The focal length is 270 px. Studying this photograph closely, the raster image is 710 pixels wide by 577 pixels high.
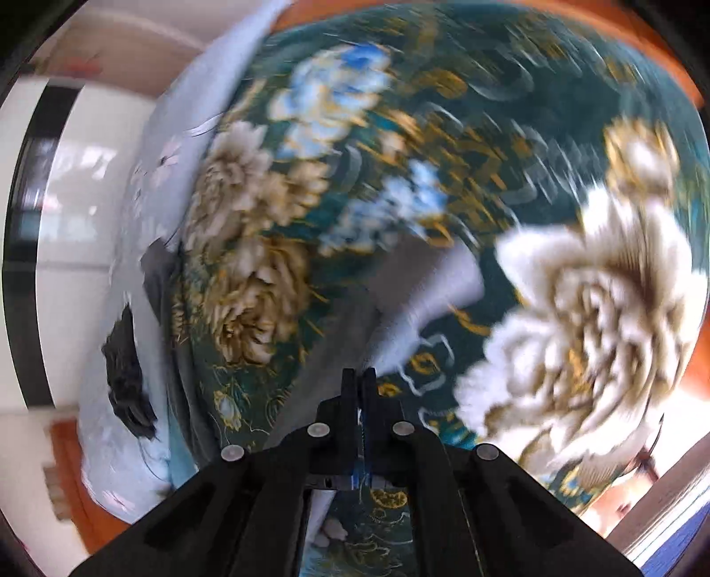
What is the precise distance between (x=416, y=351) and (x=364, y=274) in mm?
79

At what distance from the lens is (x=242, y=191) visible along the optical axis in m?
0.34

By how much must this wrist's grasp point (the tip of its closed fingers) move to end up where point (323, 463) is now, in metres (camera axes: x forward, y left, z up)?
(-0.058, 0.010, -0.011)

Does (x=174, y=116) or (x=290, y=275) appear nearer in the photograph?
(x=290, y=275)

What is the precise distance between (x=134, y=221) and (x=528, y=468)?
2.887ft

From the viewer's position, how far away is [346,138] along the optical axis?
241 millimetres

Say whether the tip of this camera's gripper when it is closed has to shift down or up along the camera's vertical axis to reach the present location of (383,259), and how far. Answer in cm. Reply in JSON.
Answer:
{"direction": "up", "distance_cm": 7.2}

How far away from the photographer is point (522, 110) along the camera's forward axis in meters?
0.15

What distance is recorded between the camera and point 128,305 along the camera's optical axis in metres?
0.56

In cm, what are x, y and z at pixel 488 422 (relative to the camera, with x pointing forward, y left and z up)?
(17.9, -10.4, -9.3)

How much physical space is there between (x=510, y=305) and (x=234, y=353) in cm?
33.7

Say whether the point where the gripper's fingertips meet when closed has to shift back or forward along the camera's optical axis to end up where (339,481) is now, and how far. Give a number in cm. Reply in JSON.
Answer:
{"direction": "back", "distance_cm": 6.1}

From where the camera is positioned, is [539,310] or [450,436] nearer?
[539,310]

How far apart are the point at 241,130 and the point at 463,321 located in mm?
419

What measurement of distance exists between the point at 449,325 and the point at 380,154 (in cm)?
16.2

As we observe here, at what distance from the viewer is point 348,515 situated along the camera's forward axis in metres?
0.26

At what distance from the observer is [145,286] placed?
0.42m

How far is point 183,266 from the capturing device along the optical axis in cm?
44.4

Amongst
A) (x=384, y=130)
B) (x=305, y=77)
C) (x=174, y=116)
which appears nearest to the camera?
(x=384, y=130)

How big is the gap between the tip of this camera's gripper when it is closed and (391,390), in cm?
10.9

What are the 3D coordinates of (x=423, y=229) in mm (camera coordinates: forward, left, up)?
(205, -54, 58)

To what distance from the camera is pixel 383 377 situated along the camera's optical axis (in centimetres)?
23.0

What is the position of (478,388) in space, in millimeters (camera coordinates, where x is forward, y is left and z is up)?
(184, -93, -64)

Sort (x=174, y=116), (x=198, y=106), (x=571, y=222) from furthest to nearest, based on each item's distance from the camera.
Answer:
(x=174, y=116) > (x=198, y=106) > (x=571, y=222)

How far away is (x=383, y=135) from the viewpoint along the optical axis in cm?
21.9

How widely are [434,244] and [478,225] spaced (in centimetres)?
3.8
